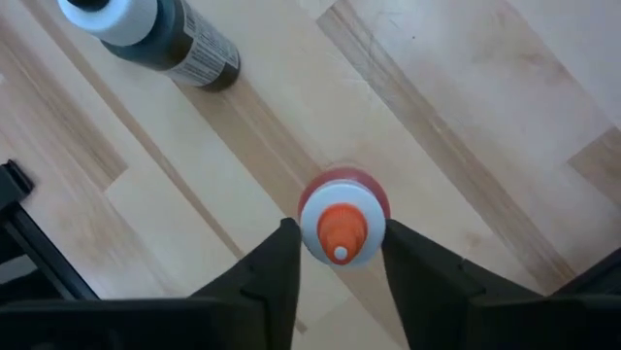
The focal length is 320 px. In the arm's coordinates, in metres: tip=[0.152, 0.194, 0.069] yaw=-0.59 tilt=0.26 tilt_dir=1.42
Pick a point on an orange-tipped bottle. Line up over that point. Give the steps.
Orange-tipped bottle: at (342, 226)
Spot straight below the gripper: (342, 231)
Gap right in the image ≈ 0.000 m
Gap up in the image ≈ 0.007 m
Image right, in the arm's axes = (cos(yaw), sin(yaw)) = (cos(-0.59), sin(-0.59)) = (0.831, -0.556)
Image up, in the arm's axes = (-sin(yaw), cos(yaw)) = (0.556, 0.831)
Move = gap right * image right + gap up * image up = 0.000 * (0.831, -0.556) + 0.007 * (0.556, 0.831) = (0.004, 0.006) m
Goal = tip + move = (0.152, 0.194) + (0.004, 0.006) = (0.156, 0.200) m
Length of the move = sqrt(0.004^2 + 0.006^2) = 0.007 m
Lined up to begin with (within 0.02 m)? 0.007 < 0.02, so yes
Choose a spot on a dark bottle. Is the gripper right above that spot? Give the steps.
Dark bottle: at (155, 35)
Spot straight below the gripper: (342, 231)
Gap right in the image ≈ -0.071 m
Gap up in the image ≈ 0.069 m
Image right, in the arm's axes = (cos(yaw), sin(yaw)) = (cos(-0.59), sin(-0.59)) = (0.831, -0.556)
Image up, in the arm's axes = (-sin(yaw), cos(yaw)) = (0.556, 0.831)
Move = gap right * image right + gap up * image up = -0.071 * (0.831, -0.556) + 0.069 * (0.556, 0.831) = (-0.021, 0.097) m
Goal = tip + move = (0.152, 0.194) + (-0.021, 0.097) = (0.131, 0.291) m
Length of the move = sqrt((-0.021)^2 + 0.097^2) = 0.099 m
Lined up (within 0.02 m)? 0.099 >= 0.02, so no
